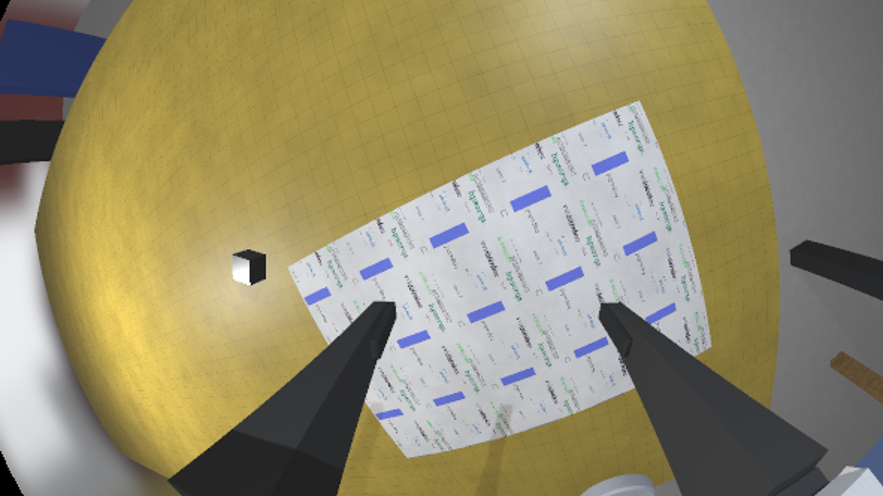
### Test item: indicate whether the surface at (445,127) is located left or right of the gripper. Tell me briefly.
I'd say left.

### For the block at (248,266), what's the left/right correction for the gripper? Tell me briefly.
Close to 19.0 centimeters to the left.

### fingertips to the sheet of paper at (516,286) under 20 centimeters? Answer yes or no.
yes

